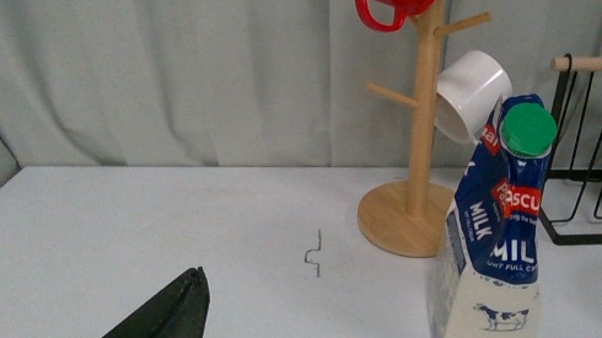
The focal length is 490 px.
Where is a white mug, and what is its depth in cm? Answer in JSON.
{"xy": [471, 85], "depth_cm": 45.8}
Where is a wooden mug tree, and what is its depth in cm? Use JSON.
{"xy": [399, 214], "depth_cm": 52.5}
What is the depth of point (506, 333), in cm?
33.8
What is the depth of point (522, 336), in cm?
34.4
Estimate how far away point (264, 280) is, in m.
0.46
